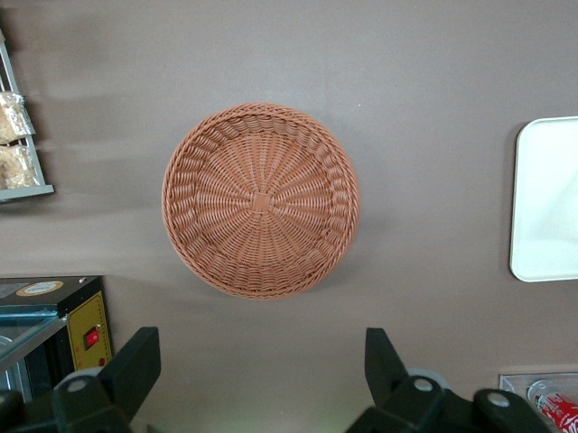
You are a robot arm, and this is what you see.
<question>Estimate the real-world distance between the basket at (260, 200) and the tray at (545, 199).</question>
<answer>460 millimeters</answer>
<question>Range to the basket at (260, 200)?</question>
<answer>561 millimeters</answer>
<question>At what distance from the camera does the tray at (545, 199) appear?</question>
<answer>561 millimeters</answer>
<question>Say the depth of the surface at (490, 325).</question>
<answer>607 millimeters</answer>
<question>Which has the lower depth value, the surface at (204, 269) or the surface at (487, 411)?</question>
<answer>the surface at (487, 411)</answer>
<question>How far away does the surface at (310, 310) sit from the point where this was shot?</question>
<answer>605 millimeters</answer>
<question>How far does the camera sit from the surface at (436, 351)?</question>
<answer>618 millimeters</answer>
<question>Compute the depth of the surface at (65, 49) in camera coordinates.</question>
<answer>528 millimeters</answer>
